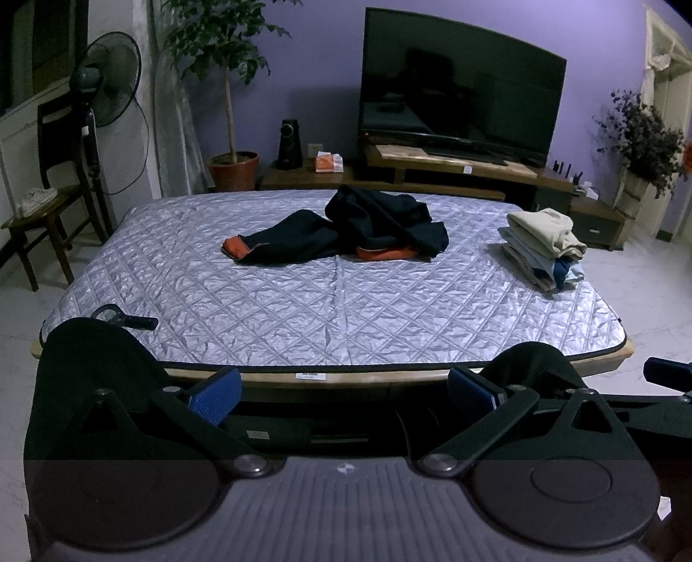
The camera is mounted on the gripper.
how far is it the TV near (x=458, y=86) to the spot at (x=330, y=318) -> 1.355 m or so.
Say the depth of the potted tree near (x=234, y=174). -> The camera is 1.310 m from the potted tree near (x=234, y=174).
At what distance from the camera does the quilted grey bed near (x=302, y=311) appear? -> Approximately 0.555 m.
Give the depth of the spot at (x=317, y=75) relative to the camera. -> 1.385 m.
